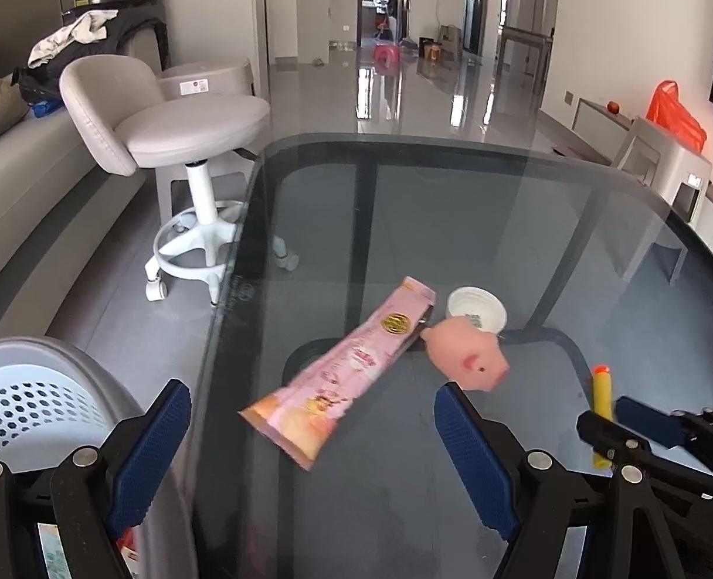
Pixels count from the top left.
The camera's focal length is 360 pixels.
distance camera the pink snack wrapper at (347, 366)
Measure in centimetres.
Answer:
Approx. 17.2 centimetres.
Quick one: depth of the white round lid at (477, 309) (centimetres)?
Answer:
Approx. 22.7 centimetres.
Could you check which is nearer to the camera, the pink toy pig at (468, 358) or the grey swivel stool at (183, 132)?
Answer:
The pink toy pig.
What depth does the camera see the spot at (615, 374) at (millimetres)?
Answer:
Approx. 207 millimetres.
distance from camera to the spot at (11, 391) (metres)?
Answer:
Approx. 0.159 metres.
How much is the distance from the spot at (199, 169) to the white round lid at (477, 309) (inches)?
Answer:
Approx. 24.8 inches.
